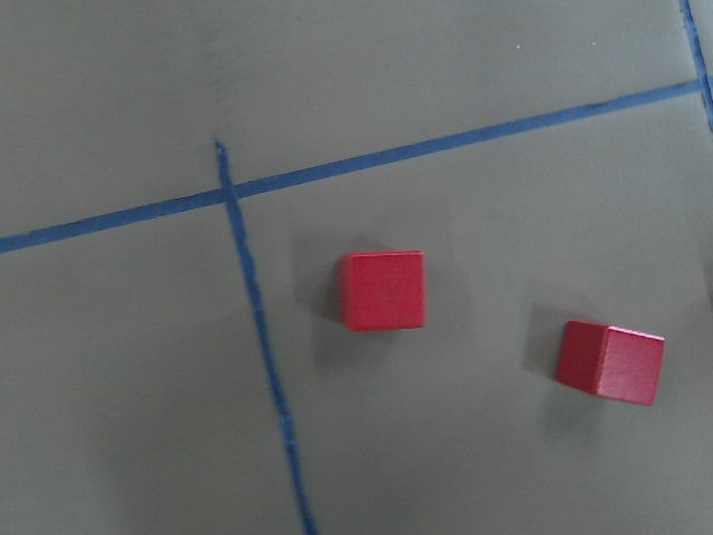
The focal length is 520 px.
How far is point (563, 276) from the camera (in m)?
0.408
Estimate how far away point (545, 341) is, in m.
0.404
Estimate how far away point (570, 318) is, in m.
0.409
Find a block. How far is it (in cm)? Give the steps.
Pixel: (607, 361)
Endpoints: (603, 397), (617, 326)
Span in the image = √((617 − 603)² + (397 − 326)²) = 72 px
Actual span ≈ 5.1 cm
Distance = focal length × actual span / span in the image = 520 × 5.1 / 72 = 36.8 cm
